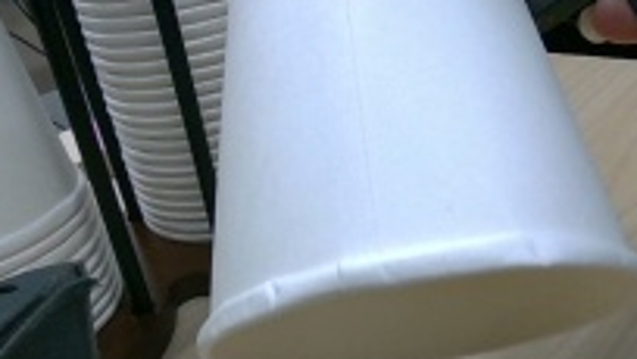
Prompt: If you measured straight from the spot at pixel (323, 195) to the spot at pixel (370, 123) with a ruler, what would you get (inches)?
Response: 0.5

Prompt: What's the camera's distance to the spot at pixel (323, 195) (inches)?
Response: 3.8

Prompt: I want to know how far the cup at (398, 123) is from the camera. [inches]
Response: 3.9

Prompt: Tell me the distance from the viewpoint to the spot at pixel (338, 201). [inches]
Response: 3.7

Prompt: What's the distance to the spot at pixel (448, 92) from the camera position (inches)?
Response: 3.9

Prompt: In this picture, how far from the camera is the spot at pixel (491, 110) (inches)?
Response: 3.9

Prompt: Along the viewing direction, how far away is the spot at pixel (370, 123) (inches)?
Response: 3.9

